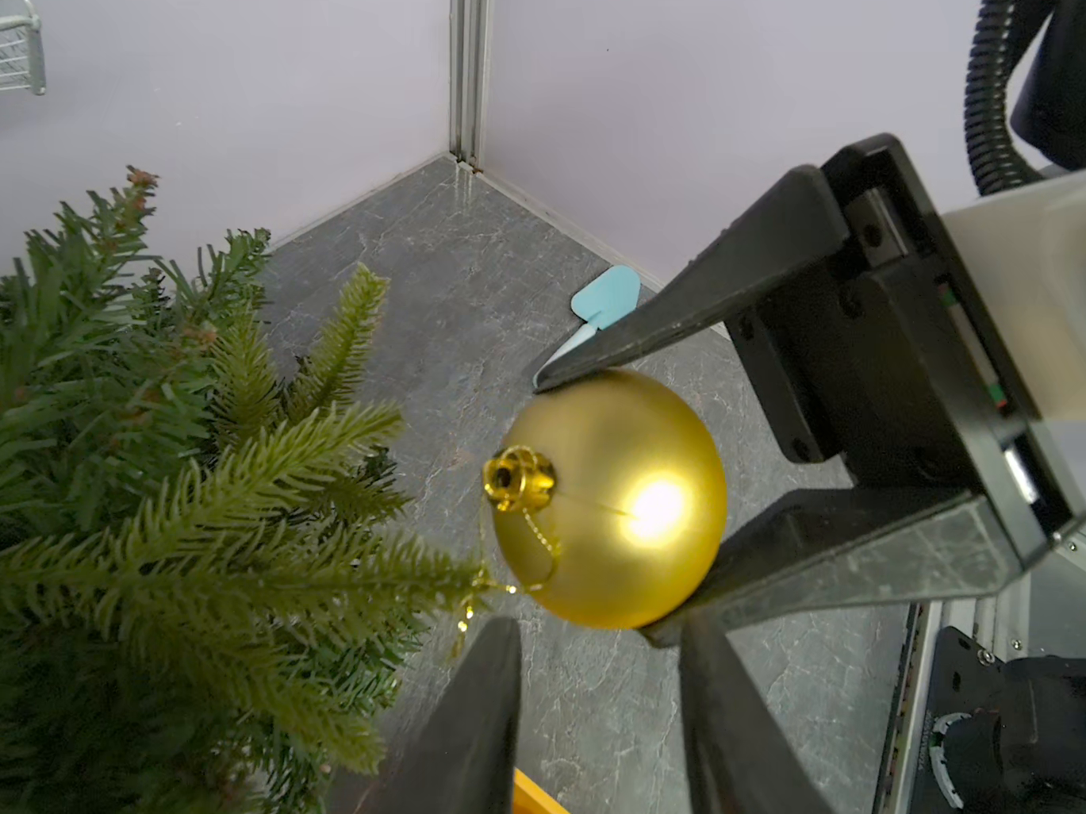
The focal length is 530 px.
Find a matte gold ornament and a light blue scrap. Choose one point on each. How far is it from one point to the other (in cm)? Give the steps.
Matte gold ornament: pixel (612, 501), depth ≈ 10.8 cm
Light blue scrap: pixel (602, 296), depth ≈ 61.0 cm
Offset across the image ≈ 8.1 cm
Depth offset = 61.0 - 10.8 = 50.2 cm
Straight-line distance = sqrt(offset across the image^2 + depth offset^2) = sqrt(8.1^2 + 50.2^2) = 50.8 cm
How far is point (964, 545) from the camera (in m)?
0.110
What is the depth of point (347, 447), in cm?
16.0
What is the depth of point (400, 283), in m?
0.576
